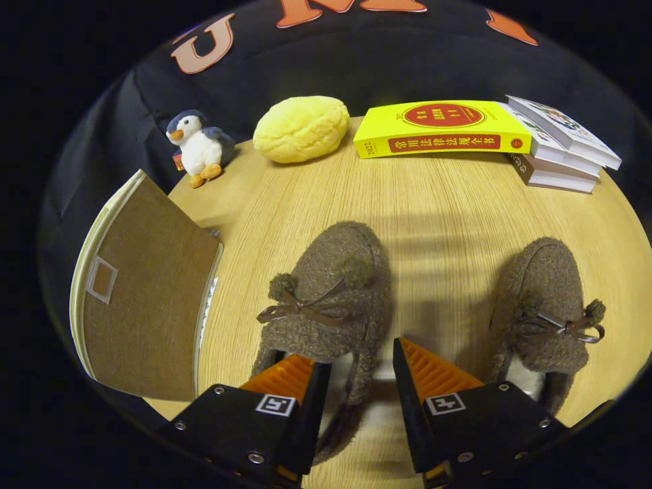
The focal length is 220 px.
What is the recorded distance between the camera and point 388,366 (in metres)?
0.155

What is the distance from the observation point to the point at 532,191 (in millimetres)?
197

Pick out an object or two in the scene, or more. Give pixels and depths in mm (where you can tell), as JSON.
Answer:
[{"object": "table", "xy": [439, 203], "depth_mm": 234}, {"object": "penguin plush", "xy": [197, 146], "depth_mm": 401}, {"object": "storage box", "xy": [142, 298]}, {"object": "yellow book", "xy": [442, 130], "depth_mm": 238}, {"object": "yellow bun-shaped cushion", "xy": [301, 128], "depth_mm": 295}]

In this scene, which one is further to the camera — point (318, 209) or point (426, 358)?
point (318, 209)

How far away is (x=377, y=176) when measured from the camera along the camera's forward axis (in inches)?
11.41

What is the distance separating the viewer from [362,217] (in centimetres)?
25.6

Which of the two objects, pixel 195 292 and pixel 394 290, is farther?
pixel 195 292

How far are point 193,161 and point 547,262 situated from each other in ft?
2.029

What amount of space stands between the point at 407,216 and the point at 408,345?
0.542ft

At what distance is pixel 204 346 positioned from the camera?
226 mm

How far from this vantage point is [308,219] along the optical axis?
28.2 cm

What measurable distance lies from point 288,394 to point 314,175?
32.3 cm

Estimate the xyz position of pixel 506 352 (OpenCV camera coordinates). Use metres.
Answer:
(0.114, 0.082, 0.092)

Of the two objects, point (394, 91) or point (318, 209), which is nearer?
point (318, 209)

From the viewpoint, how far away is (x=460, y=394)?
0.182ft

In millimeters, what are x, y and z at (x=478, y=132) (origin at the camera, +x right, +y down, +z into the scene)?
(194, -180, 211)

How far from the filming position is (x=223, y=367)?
202mm

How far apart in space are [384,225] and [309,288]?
13.4 cm
